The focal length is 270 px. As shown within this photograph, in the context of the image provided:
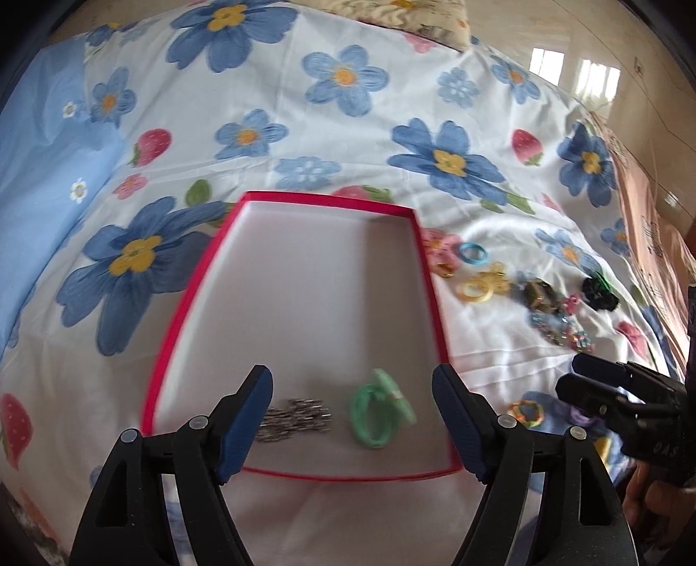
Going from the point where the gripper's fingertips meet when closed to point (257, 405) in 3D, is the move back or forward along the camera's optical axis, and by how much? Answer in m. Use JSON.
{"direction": "back", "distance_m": 0.042}

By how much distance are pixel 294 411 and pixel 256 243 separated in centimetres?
18.3

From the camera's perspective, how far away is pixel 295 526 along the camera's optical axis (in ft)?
0.417

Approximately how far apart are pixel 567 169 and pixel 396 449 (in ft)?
2.803

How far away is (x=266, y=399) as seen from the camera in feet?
0.316

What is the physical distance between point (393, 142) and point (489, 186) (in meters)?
0.223

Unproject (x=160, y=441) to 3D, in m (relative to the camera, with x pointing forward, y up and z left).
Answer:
(0.063, -0.046, 0.061)

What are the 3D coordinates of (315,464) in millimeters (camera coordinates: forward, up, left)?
(157, -111, 23)

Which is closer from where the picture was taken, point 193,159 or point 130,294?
point 130,294

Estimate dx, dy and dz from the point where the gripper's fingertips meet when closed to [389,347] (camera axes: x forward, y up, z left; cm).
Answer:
(9.0, -0.6, -3.3)

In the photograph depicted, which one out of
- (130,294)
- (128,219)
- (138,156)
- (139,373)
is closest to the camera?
(139,373)

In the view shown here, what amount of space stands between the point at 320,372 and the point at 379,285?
0.104m

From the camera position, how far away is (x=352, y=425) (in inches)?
6.85

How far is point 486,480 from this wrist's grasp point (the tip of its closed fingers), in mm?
85

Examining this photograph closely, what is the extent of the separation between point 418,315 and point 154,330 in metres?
0.252

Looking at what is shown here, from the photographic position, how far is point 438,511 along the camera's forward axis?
14.2 cm

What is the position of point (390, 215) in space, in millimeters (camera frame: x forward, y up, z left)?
(329, 103, -51)

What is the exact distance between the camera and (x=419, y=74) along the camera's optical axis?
42.2 cm

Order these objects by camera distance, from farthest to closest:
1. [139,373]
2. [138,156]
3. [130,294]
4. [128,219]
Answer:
1. [138,156]
2. [128,219]
3. [130,294]
4. [139,373]

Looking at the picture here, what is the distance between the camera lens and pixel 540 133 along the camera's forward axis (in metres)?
0.508

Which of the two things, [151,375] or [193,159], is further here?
[193,159]

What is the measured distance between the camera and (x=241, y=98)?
39.1 cm

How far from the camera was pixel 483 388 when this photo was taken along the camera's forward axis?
0.208 metres

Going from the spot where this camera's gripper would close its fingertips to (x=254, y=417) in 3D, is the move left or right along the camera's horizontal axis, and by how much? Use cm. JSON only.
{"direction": "left", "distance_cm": 3.3}

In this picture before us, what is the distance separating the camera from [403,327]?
0.234m

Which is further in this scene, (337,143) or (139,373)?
(337,143)

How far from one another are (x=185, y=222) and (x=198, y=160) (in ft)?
0.691
